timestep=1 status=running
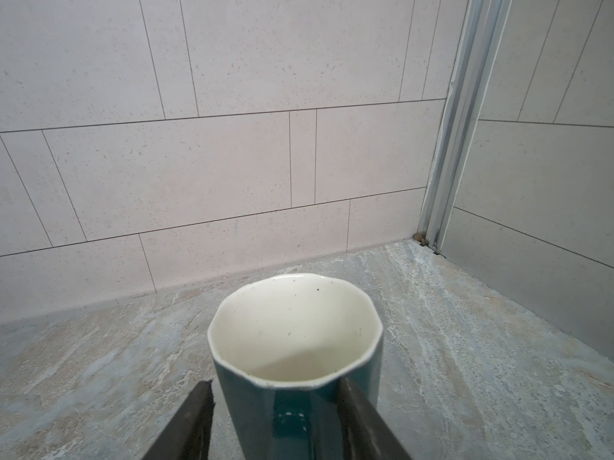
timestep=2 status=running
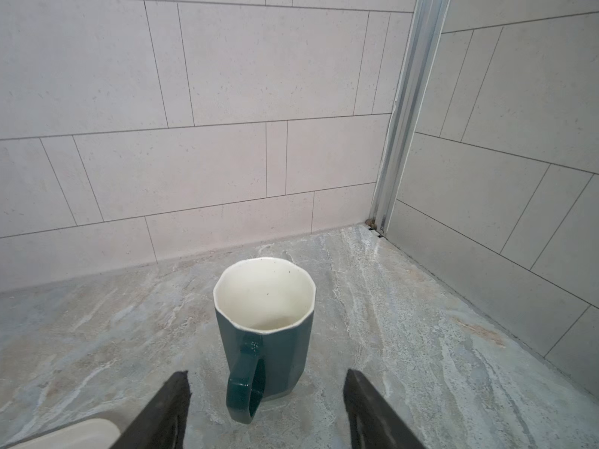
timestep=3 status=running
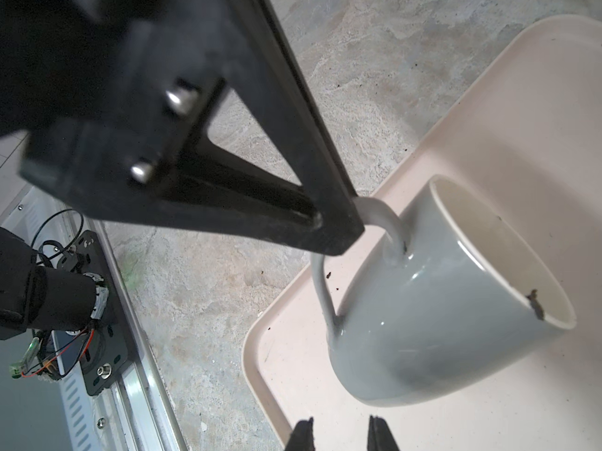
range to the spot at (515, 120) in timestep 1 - 37.9 cm
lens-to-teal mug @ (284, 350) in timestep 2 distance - 18.2 cm
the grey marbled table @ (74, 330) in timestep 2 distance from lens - 27.4 cm
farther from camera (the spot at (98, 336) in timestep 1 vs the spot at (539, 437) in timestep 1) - the spot at (98, 336) in timestep 1
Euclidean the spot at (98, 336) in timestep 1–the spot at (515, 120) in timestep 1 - 56.3 cm
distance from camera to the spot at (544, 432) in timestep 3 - 16.6 cm
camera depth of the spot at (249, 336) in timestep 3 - 28.2 cm
